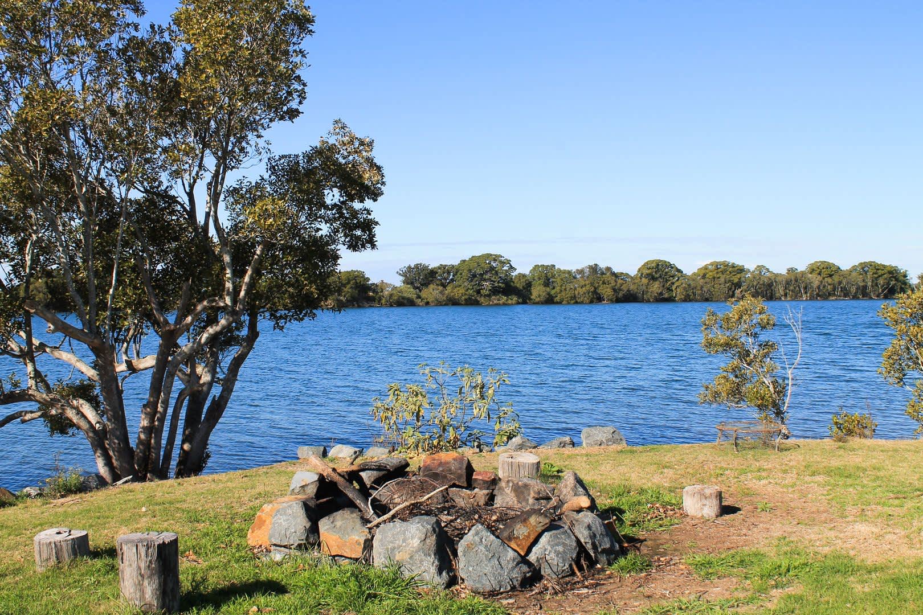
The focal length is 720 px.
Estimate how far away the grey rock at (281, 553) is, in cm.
926.6
